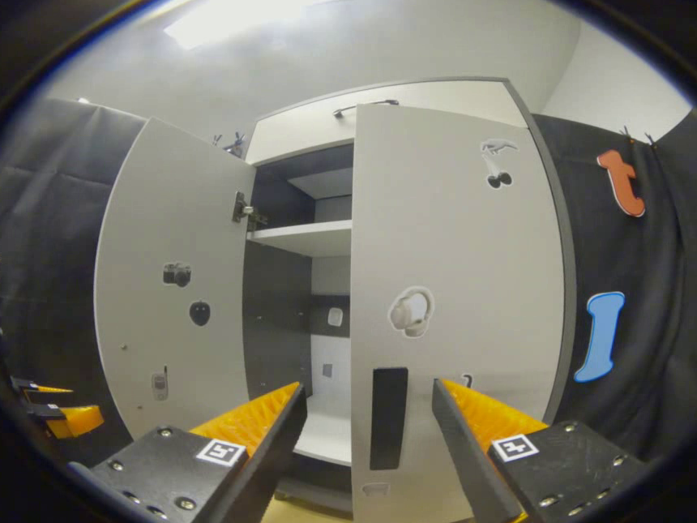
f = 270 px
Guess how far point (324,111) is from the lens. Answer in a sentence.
It's roughly 43.7 cm from the lens.
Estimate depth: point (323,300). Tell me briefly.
Roughly 66.5 cm.
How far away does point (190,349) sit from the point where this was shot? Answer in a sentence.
I'd say 32.3 cm.
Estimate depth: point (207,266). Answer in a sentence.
The depth is 37.8 cm.
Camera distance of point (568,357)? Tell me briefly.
22.2 cm, roughly.
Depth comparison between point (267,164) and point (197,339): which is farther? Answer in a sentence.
Point (267,164) is farther.
